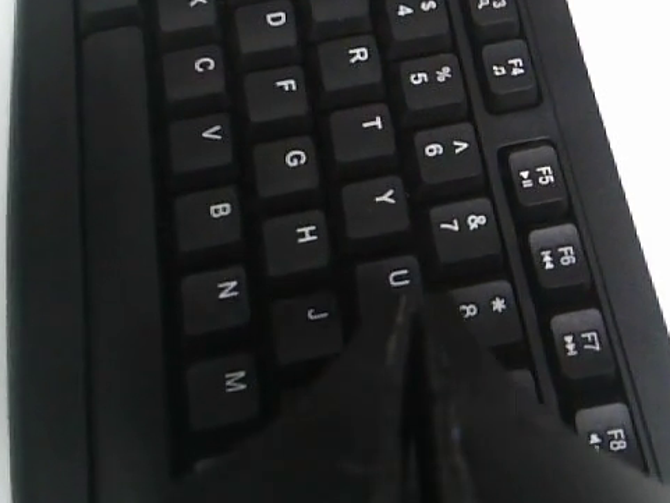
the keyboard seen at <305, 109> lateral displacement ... 0.025 meters left.
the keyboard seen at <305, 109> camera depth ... 0.165 meters.
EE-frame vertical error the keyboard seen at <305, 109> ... 0.033 meters up.
